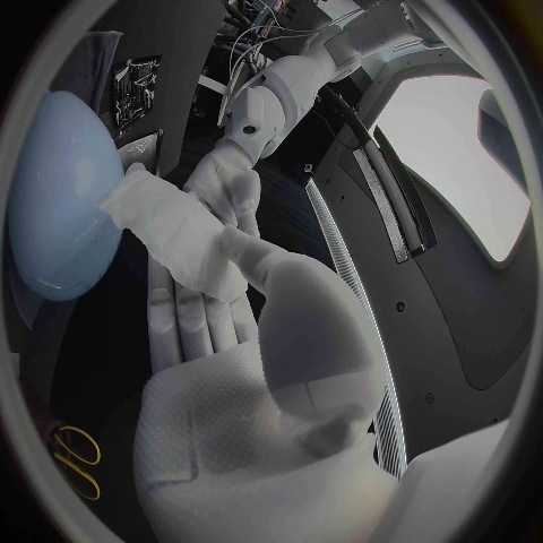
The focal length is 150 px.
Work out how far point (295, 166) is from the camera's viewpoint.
That's 254.9 centimetres.
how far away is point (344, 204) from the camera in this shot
Its depth is about 175.9 centimetres.
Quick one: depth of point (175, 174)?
It's roughly 99.7 centimetres from the lens.
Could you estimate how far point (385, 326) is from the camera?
Depth: 104.9 centimetres.
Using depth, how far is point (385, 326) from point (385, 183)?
Estimated: 111.4 centimetres.
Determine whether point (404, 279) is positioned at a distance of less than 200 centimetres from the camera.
Yes.
